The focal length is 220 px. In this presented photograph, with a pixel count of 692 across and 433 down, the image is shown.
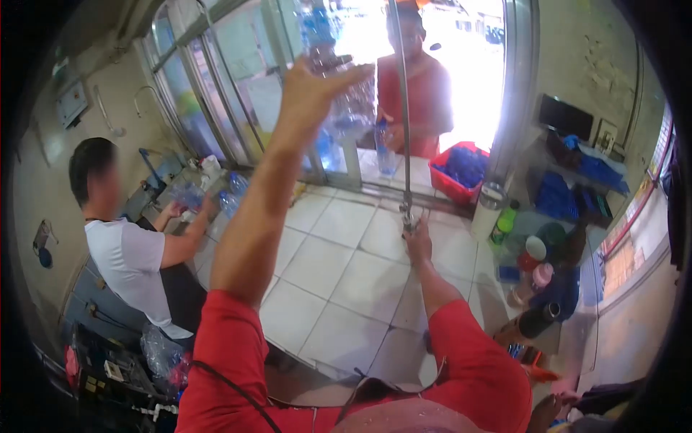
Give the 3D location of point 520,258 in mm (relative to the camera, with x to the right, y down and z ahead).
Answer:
(573, 148, 558)

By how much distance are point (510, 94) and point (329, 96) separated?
0.50 m

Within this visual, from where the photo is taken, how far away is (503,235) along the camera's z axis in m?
0.57

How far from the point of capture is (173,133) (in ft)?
4.29

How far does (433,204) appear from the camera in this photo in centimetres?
80.3

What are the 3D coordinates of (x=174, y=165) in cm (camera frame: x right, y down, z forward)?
(-155.8, -42.5, 150.6)

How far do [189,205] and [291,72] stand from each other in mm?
1047

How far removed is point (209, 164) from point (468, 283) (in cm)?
151.4

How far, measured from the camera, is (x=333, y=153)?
0.98 m

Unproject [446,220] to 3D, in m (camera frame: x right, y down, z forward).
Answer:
(0.360, 0.026, 0.749)

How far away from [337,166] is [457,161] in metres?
0.54

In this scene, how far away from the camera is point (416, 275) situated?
623 millimetres

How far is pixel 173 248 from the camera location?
63.1 cm

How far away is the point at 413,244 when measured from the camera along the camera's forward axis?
2.164 feet

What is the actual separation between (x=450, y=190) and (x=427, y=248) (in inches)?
11.07

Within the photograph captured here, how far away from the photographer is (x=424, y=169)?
36.40 inches

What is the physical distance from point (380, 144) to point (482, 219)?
0.49m

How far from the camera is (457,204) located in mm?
768
